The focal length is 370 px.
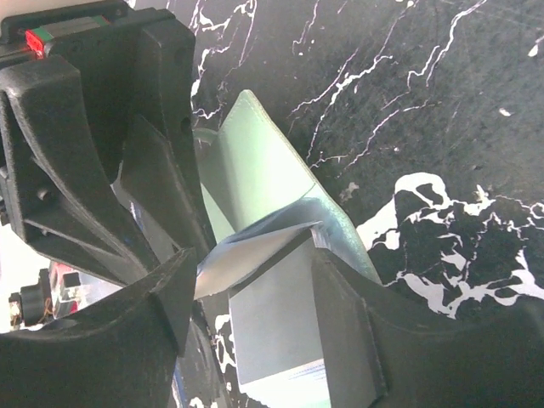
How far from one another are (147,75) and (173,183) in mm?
51

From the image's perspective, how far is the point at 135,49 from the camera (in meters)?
0.14

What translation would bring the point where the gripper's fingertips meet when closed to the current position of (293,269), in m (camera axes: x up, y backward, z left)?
(-0.012, -0.035, -0.018)

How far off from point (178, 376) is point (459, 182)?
110mm

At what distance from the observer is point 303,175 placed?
0.18 meters

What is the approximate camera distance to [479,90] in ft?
0.39

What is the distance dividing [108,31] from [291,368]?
0.543 ft

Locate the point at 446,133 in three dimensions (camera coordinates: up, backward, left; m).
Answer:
(0.025, -0.130, -0.061)

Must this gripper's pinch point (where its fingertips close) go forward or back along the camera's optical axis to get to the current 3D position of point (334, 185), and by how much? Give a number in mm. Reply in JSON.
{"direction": "forward", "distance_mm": 24}

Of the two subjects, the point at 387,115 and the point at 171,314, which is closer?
the point at 171,314

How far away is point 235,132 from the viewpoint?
0.708 feet

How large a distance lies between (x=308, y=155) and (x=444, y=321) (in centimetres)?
12.3

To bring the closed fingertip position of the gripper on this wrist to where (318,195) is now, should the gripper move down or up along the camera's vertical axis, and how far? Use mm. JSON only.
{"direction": "up", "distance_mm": 24}

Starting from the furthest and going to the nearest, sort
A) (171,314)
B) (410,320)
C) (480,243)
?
(480,243) > (171,314) > (410,320)

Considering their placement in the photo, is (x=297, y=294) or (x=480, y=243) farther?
(x=297, y=294)

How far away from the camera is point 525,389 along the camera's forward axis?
0.117 feet

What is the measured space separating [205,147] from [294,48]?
0.290ft

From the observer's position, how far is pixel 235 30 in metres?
0.23

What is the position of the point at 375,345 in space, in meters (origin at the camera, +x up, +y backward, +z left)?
(-0.026, -0.068, -0.019)

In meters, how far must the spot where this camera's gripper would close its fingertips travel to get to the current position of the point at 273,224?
0.02

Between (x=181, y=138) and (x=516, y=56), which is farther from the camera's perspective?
(x=181, y=138)

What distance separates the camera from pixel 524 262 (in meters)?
0.11

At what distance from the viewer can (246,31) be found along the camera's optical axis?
0.719 feet

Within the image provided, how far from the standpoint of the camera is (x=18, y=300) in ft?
3.06

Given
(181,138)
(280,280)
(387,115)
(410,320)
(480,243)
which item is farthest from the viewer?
(280,280)

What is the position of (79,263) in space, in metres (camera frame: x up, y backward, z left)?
(-0.028, -0.172, 0.092)

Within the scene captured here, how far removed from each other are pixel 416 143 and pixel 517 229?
44 millimetres
